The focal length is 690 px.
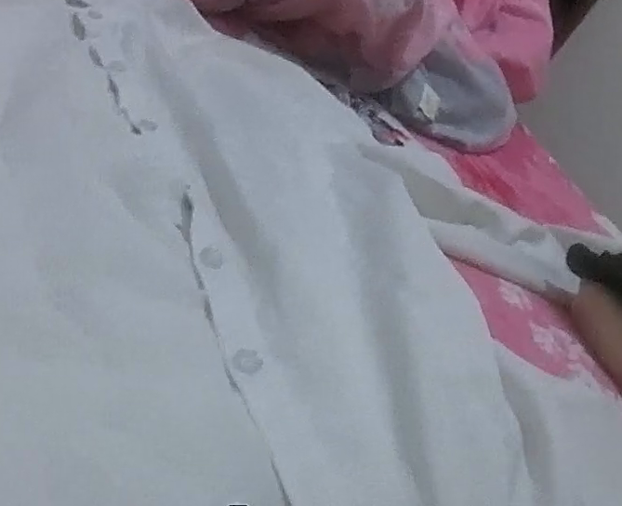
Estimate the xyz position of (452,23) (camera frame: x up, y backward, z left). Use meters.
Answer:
(0.244, -0.693, -0.144)

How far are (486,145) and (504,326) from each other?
0.409 m

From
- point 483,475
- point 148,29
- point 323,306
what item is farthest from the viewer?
point 148,29

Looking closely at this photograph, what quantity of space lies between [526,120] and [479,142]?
59.71 inches

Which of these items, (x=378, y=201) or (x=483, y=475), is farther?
(x=378, y=201)

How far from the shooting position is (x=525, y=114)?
216.6 cm

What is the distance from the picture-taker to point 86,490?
0.172 m

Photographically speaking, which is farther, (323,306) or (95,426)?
(323,306)

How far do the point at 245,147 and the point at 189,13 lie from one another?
18.2 centimetres

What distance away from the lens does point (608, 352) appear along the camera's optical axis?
1.539ft

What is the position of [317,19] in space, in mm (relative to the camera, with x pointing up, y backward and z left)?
(217, -617, -5)

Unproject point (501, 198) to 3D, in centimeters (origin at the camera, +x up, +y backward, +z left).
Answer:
(5.9, -69.3, -19.4)

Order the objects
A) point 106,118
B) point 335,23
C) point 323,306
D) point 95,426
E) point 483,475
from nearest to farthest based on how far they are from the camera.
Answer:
point 95,426
point 483,475
point 323,306
point 106,118
point 335,23

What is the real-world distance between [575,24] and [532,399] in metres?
2.124

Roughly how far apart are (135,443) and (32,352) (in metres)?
0.043

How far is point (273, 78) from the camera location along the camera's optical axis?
0.509 m

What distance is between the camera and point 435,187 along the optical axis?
489 millimetres

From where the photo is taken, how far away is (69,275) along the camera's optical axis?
0.237 m

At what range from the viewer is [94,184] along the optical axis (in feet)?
0.960

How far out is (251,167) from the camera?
0.390m

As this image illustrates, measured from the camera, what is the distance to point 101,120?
1.141 ft

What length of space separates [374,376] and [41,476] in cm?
15.4

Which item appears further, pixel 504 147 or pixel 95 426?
pixel 504 147
